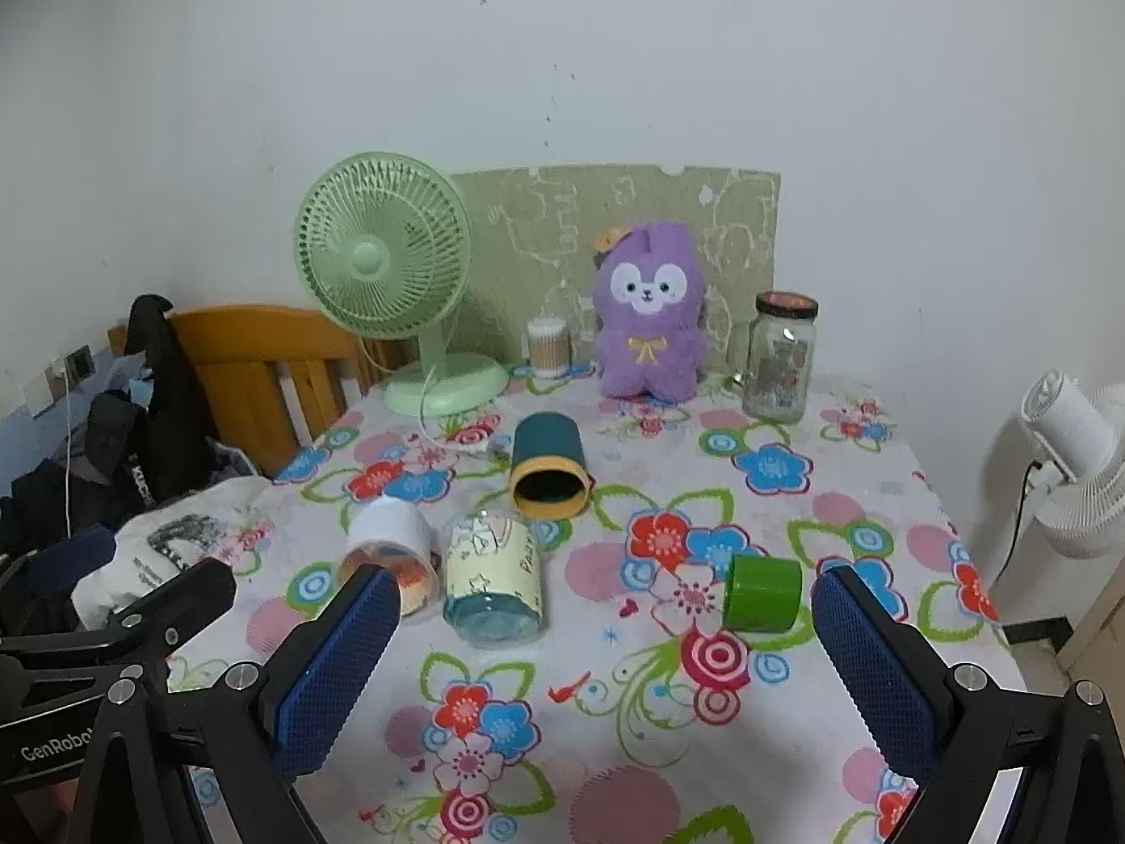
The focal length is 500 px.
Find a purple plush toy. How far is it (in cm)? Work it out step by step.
Location: (651, 346)
Edges: (599, 313), (699, 312)
Apparent span = √((699 - 599)² + (313 - 312)²) = 100 px
True span ≈ 12.4 cm
Distance = focal length × true span / apparent span = 500 × 12.4 / 100 = 62.0 cm
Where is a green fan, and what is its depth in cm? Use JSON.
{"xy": [382, 226], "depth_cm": 44.9}
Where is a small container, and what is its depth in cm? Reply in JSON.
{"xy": [494, 606], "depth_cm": 28.2}
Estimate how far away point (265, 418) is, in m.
0.836
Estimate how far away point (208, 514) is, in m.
0.555
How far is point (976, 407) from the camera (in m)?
0.647
